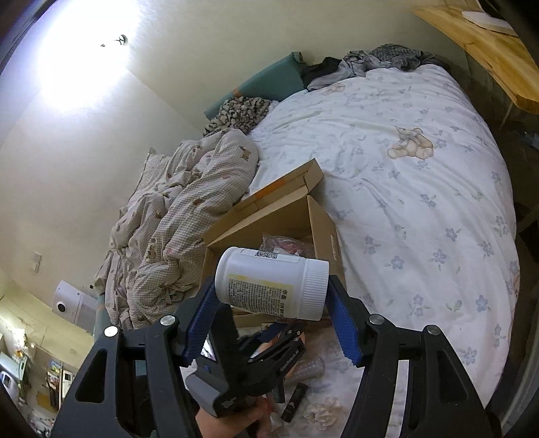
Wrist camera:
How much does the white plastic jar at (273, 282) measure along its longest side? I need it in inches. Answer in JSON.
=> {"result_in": 2.3}
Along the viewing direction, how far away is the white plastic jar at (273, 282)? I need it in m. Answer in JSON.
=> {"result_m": 0.104}
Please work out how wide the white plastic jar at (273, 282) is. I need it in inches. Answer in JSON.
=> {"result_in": 1.4}
